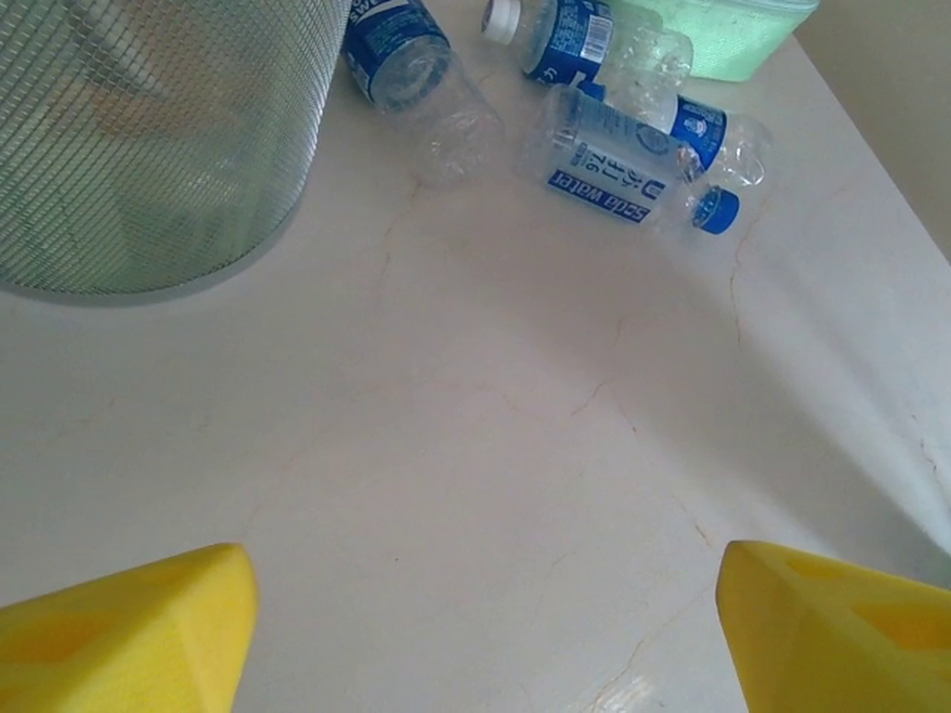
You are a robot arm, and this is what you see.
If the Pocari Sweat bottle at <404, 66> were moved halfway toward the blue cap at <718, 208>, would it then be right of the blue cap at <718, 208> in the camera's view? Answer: No
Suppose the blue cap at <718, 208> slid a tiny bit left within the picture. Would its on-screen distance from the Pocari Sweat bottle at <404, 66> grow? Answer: No
